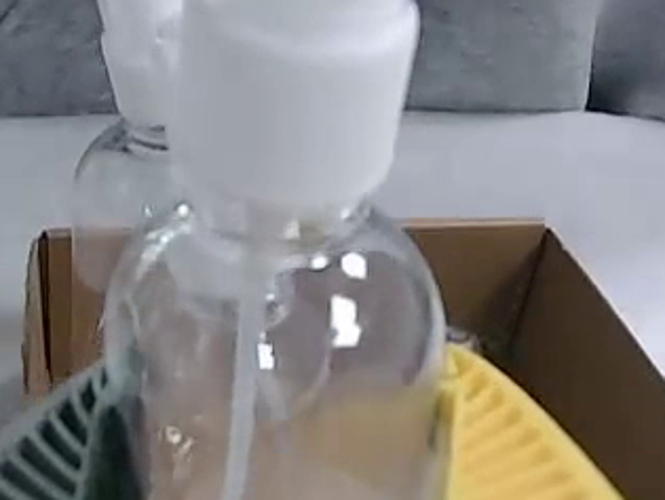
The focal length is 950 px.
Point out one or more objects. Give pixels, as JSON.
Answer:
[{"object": "held bottle", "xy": [269, 290]}]

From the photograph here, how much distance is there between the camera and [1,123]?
392 millimetres

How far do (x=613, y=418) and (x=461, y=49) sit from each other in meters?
0.189

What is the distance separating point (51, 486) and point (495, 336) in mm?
225

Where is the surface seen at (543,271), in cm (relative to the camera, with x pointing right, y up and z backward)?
(6.1, -0.6, -28.5)

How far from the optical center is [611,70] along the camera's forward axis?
43.4 centimetres

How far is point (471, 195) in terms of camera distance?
0.400 meters

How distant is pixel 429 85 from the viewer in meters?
0.412

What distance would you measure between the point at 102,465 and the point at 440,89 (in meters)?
0.332

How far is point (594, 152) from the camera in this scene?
438 millimetres

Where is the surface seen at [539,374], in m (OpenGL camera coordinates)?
(0.061, -0.036, -0.291)

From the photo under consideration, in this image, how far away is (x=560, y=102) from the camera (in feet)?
1.440

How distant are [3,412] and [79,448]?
211 mm

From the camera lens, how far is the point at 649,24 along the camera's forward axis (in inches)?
16.00

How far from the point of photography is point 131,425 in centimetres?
11.0
